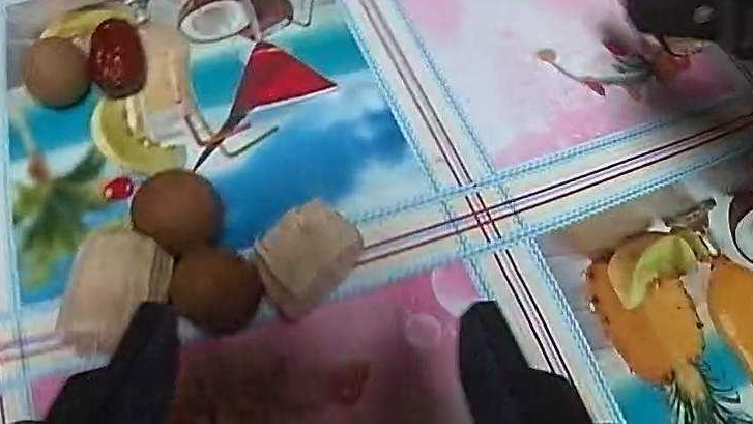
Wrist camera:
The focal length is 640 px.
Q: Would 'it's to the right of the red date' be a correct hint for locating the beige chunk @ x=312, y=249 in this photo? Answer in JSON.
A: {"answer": "yes"}
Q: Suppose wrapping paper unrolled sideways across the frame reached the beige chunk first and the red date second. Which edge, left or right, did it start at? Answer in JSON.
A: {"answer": "right"}
